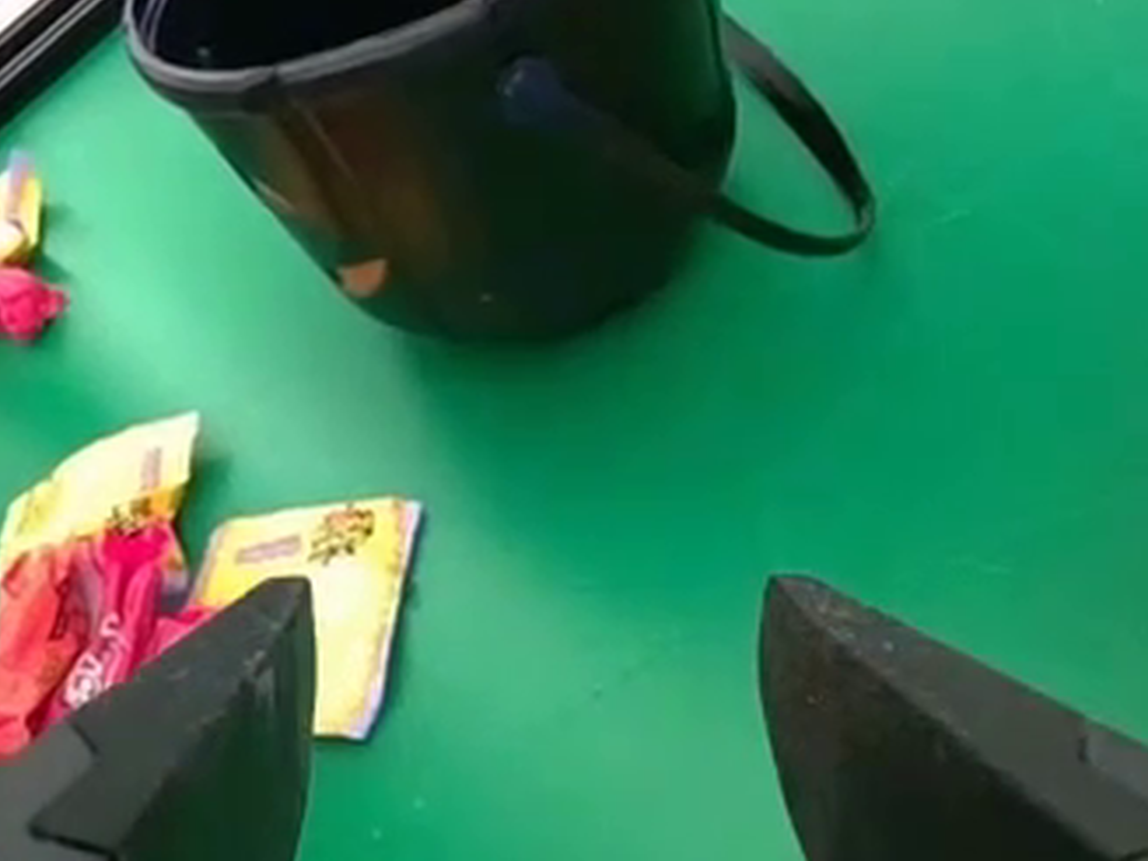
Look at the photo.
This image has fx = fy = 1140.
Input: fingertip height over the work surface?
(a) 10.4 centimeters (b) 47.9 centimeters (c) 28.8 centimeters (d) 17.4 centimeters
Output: (d)
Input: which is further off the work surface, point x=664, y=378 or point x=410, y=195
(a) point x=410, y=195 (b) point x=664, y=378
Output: (a)
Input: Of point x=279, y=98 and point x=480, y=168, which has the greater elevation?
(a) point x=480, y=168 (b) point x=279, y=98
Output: (b)
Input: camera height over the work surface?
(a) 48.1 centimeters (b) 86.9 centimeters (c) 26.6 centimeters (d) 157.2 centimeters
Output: (c)
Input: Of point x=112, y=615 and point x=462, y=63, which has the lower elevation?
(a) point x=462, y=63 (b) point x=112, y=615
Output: (b)
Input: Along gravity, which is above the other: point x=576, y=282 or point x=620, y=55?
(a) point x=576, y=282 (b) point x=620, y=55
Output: (b)
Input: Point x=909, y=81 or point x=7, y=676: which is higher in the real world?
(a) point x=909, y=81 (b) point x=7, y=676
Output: (b)
